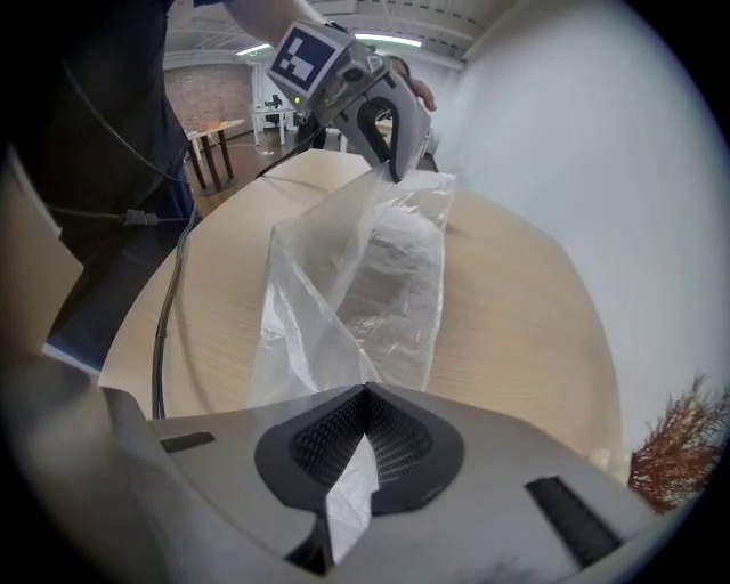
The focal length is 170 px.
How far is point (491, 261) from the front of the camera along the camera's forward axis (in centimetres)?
25.3

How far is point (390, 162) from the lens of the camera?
15.5cm

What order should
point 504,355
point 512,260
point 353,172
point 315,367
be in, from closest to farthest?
point 315,367 < point 504,355 < point 512,260 < point 353,172

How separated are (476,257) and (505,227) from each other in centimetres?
23.5

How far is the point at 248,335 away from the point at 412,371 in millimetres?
149

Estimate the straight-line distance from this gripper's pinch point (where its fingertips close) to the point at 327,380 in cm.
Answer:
3.9

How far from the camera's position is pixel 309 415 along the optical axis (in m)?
0.070

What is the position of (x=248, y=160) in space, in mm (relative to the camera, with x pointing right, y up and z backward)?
(-1979, 2222, -2059)

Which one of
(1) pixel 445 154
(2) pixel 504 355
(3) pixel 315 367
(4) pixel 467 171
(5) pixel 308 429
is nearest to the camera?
(5) pixel 308 429

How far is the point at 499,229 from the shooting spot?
0.333 m

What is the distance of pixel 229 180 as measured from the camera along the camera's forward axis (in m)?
1.640

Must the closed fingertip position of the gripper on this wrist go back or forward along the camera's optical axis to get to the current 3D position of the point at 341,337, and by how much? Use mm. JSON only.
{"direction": "forward", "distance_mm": 40}

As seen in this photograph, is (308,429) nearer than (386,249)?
Yes

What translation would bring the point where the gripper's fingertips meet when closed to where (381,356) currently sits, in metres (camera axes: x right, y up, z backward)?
(0.019, -0.001, -0.037)

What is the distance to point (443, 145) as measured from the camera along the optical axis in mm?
2442

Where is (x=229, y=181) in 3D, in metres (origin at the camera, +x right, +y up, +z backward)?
(-1.787, 1.460, -1.626)

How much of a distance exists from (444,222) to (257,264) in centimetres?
30.3

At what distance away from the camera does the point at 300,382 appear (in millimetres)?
126

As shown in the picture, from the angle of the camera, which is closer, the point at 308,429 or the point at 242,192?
the point at 308,429

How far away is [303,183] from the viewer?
28.7 centimetres

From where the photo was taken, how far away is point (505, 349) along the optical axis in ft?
0.552

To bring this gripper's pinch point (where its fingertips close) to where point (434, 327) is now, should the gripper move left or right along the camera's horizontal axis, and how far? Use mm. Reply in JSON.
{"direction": "right", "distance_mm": 75}

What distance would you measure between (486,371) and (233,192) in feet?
8.421

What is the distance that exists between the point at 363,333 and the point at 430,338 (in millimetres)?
67

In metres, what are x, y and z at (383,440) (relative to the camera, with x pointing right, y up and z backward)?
(0.009, -0.086, -0.082)

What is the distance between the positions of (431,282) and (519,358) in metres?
0.150

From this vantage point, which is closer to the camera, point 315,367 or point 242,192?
point 315,367
